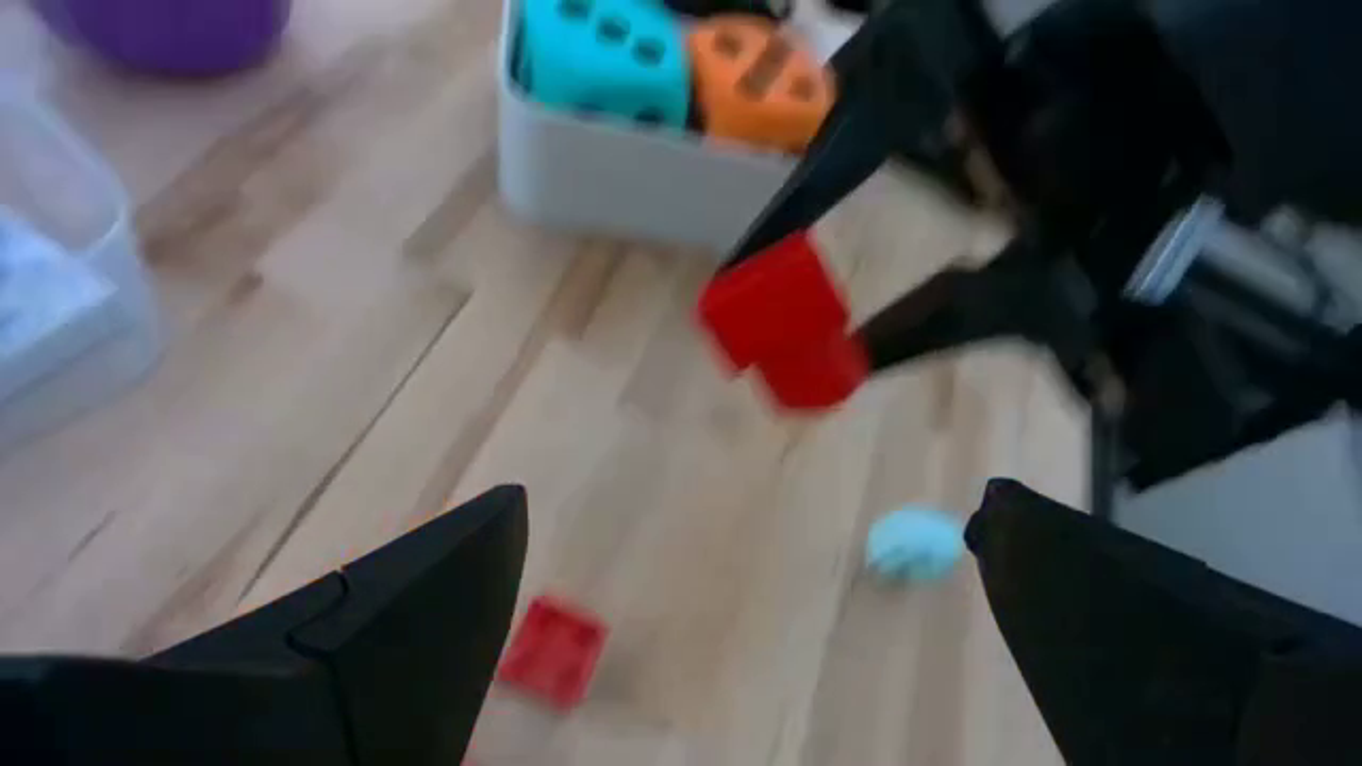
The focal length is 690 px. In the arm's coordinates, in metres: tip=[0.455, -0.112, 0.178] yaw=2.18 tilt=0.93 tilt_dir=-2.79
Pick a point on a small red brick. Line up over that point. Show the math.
Small red brick: at (552, 643)
Where the gripper would land: (563, 671)
Gap right in the image ≈ -0.005 m
Gap up in the image ≈ 0.010 m
Image right, in the arm's axes = (cos(yaw), sin(yaw)) = (cos(2.18), sin(2.18)) = (-0.572, 0.820)
Image up, in the arm's axes = (-sin(yaw), cos(yaw)) = (-0.820, -0.572)
Move = gap right × image right + gap up × image up = -0.005 × (-0.572, 0.820) + 0.010 × (-0.820, -0.572) = (-0.005, -0.010) m
Target = tip + move = (0.455, -0.112) + (-0.005, -0.010) = (0.450, -0.122) m
Length of the move = √((-0.005)² + (-0.010)²) = 0.011 m
Lined up before moving (within 0.02 m)? 0.011 < 0.02, so yes
